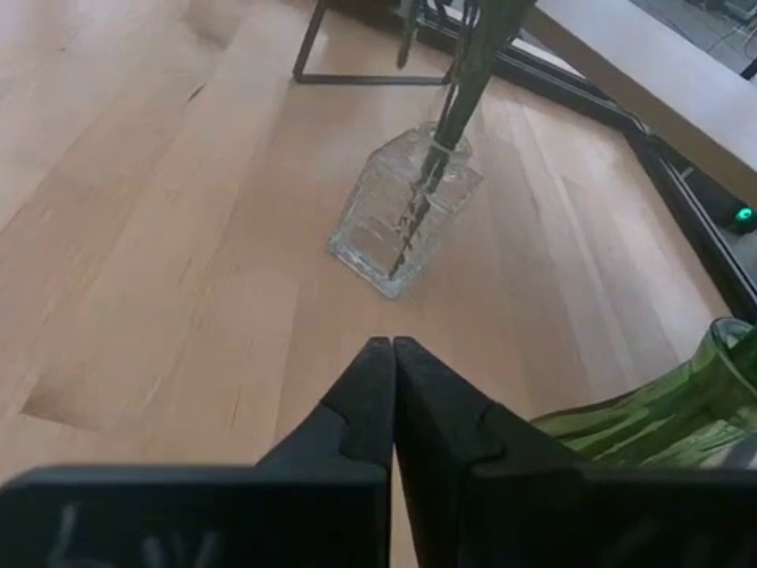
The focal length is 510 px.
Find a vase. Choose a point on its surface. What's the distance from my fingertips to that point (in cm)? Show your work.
Where the fingertips would meet: at (388, 370), depth ~ 10.9 cm
Vase: at (415, 186), depth ~ 25.7 cm
Ahead = object depth - fingertip depth = 25.7 - 10.9 = 14.8 cm
Right of the fingertips ~ 2.8 cm
Down from the fingertips ~ -6.7 cm
Straight-line distance = sqrt(ahead**2 + right**2 + down**2) = sqrt(14.8**2 + 2.8**2 + (-6.7)**2) = 16.5 cm
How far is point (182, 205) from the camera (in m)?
0.280
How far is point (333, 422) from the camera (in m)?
0.070
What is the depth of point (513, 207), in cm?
41.5
